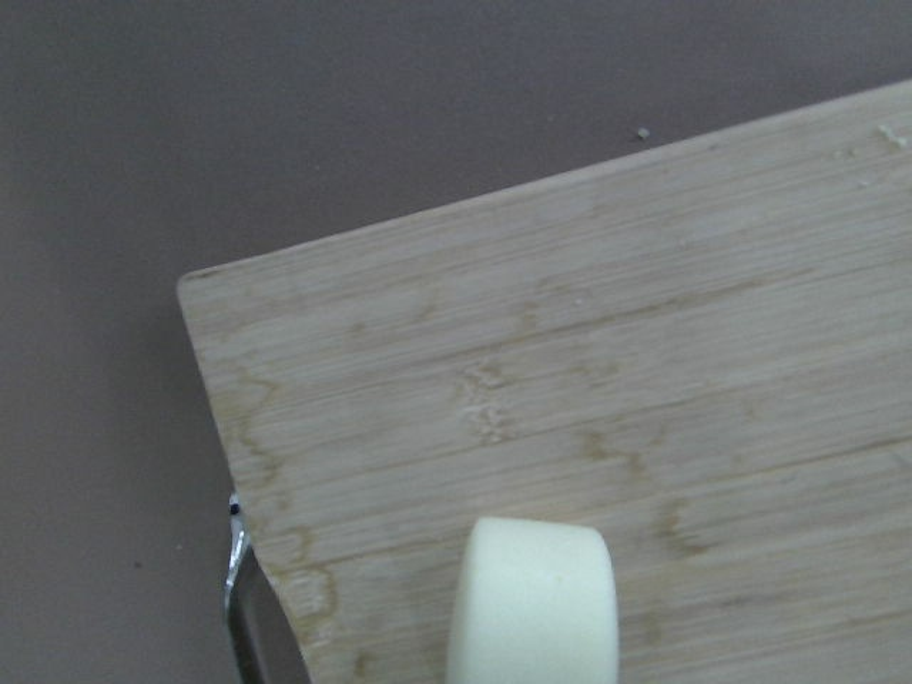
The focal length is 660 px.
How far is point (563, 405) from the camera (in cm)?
16.5
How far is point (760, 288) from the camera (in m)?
0.159
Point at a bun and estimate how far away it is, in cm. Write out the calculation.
Pixel: (535, 597)
Edge pixels: (455, 600), (617, 600)
Size in pixels = 617 - 455 = 162 px
Real size ≈ 3.5 cm
Depth = focal length * real size / size in pixels = 660 * 3.5 / 162 = 14.3 cm
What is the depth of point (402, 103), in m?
0.180
